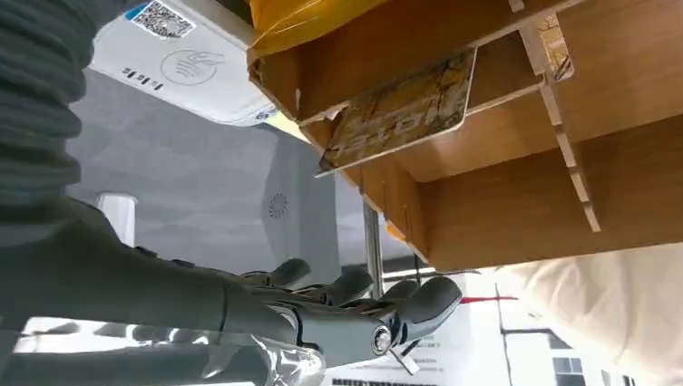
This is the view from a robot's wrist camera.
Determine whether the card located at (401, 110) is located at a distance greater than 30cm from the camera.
No.
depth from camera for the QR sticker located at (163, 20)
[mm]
187mm.
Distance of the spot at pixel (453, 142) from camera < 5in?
No.
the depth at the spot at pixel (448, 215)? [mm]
253mm.
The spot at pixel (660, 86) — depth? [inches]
7.3in.
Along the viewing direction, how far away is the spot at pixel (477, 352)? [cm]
488.7cm.
